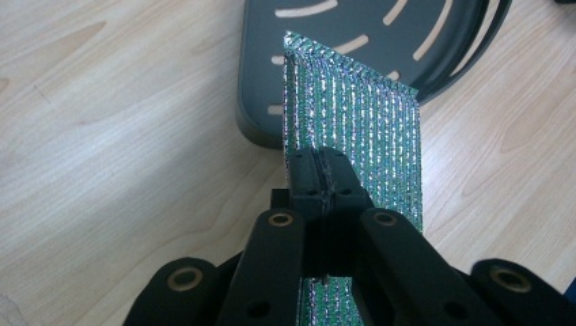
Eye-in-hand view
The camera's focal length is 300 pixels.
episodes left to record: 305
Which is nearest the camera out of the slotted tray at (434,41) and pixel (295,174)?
pixel (295,174)
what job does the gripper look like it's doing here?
It seems to be handling a shiny, ribbed teal-and-silver piece of material next to a dark slotted item, maybe to pick it up or place it.
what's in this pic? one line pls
A black gripper at a sparkly teal-silver striped piece, with a dark slotted plastic item behind it on a light wood-grain surface.
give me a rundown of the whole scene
A black gripper reaches in from the bottom of the view over a light wood-grain surface. Its jaws are at a glittery teal and silver striped piece, which overlaps a dark grey slotted plastic item at the top.
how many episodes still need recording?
305 episodes
